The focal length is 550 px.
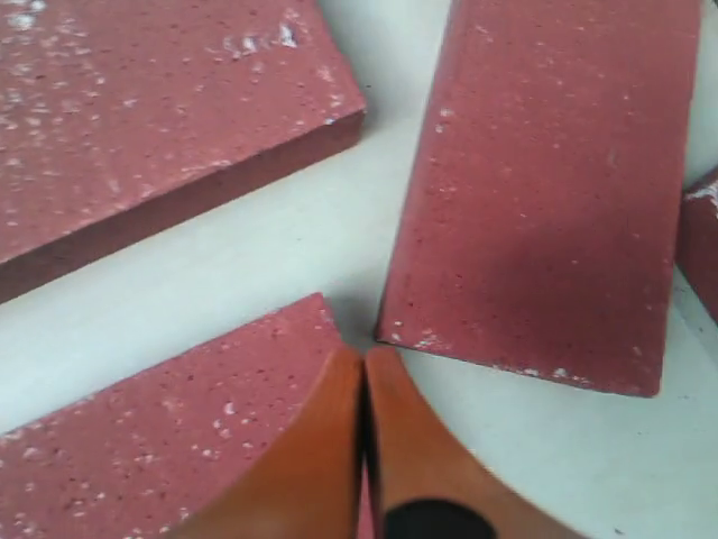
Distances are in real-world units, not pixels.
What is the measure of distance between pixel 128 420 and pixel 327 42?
0.18 m

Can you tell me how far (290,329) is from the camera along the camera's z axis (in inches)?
8.78

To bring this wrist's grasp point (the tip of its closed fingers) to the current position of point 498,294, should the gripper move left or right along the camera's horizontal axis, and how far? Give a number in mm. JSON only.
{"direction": "right", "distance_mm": 59}

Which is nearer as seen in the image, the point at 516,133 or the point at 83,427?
the point at 83,427

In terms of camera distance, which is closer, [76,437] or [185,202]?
[76,437]

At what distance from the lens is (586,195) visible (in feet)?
0.83

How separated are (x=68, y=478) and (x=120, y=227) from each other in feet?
0.33

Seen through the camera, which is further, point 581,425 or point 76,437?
point 581,425

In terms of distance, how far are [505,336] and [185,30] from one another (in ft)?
0.63

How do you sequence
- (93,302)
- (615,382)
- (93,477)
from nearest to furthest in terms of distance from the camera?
(93,477) < (615,382) < (93,302)

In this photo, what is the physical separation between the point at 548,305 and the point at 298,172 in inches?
5.46

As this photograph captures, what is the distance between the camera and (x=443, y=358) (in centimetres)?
27.8

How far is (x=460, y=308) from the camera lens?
23.4cm

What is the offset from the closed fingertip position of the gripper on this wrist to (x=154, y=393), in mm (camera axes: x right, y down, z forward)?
(-80, 25, 94)

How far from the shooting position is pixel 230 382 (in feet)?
0.71

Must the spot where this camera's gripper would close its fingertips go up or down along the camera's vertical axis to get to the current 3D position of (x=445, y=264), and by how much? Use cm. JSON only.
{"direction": "up", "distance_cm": 2.3}

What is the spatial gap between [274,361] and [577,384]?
12.9 centimetres

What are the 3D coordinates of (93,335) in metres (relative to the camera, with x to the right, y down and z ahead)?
(-0.122, 0.042, 0.258)

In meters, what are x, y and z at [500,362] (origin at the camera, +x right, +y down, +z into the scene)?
(0.060, 0.049, 0.232)

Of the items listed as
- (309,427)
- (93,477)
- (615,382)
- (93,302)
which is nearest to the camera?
(309,427)

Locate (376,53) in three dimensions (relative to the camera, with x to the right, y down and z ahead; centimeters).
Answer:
(1.1, -10.6, 30.9)

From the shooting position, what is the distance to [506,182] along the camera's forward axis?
248 mm

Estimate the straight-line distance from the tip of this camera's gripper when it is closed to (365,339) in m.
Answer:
0.16

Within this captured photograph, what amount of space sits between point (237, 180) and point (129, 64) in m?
0.07

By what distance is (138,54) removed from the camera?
23.9 centimetres

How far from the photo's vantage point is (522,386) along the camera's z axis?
28.1 cm

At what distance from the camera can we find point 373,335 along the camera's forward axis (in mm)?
275
